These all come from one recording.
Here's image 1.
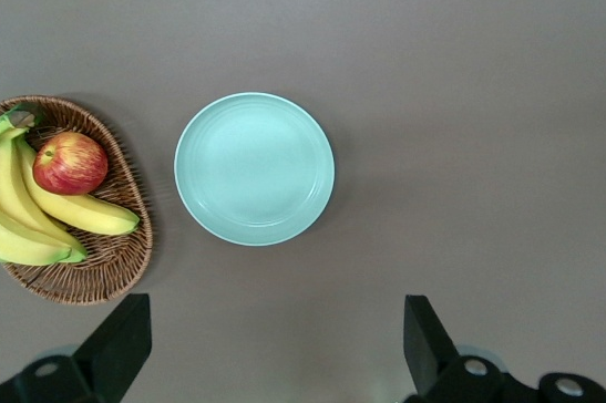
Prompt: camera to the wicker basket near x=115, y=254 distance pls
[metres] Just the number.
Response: 0.567

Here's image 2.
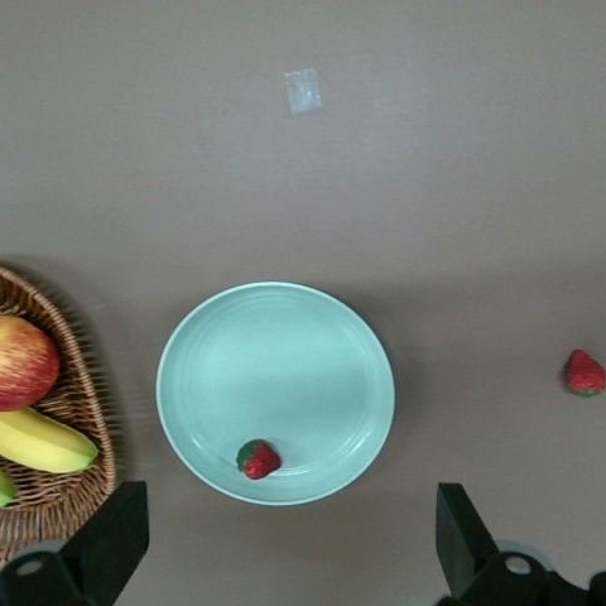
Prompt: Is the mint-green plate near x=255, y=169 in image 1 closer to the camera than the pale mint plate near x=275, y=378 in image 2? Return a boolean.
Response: False

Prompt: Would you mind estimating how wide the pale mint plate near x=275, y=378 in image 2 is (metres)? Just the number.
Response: 0.198

